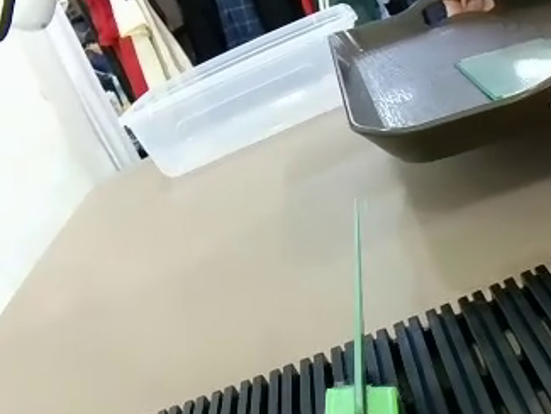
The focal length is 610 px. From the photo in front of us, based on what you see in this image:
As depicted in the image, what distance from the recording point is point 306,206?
49.5 cm

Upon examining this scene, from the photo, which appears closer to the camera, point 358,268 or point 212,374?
point 212,374

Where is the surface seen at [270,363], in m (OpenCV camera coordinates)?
(-0.004, 0.081, 0.310)

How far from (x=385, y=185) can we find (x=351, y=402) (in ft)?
1.059

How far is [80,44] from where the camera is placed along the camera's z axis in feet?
7.536

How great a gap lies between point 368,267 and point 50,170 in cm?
183.6

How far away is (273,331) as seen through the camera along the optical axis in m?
0.340

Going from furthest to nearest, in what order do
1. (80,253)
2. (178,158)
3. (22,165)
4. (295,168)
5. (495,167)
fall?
(22,165) → (178,158) → (80,253) → (295,168) → (495,167)

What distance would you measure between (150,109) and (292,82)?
0.178m

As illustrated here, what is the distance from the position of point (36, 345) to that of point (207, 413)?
10.85 inches

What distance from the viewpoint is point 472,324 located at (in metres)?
0.249

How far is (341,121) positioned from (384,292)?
0.392 m

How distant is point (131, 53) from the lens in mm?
2056

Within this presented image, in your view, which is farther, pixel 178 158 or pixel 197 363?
pixel 178 158

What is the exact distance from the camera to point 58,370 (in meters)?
0.424

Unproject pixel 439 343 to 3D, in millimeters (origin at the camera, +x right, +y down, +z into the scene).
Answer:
(69, 58, 248)

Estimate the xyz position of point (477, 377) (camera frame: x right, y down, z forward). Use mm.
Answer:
(77, 66, 220)

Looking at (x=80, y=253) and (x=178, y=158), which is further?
(x=178, y=158)

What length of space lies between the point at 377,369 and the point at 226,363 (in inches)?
4.27

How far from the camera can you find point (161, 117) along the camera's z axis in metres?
0.740

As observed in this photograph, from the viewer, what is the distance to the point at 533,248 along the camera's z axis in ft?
0.974

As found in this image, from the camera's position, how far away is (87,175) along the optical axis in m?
2.005

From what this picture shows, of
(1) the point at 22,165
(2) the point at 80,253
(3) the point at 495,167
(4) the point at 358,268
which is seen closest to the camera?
(4) the point at 358,268
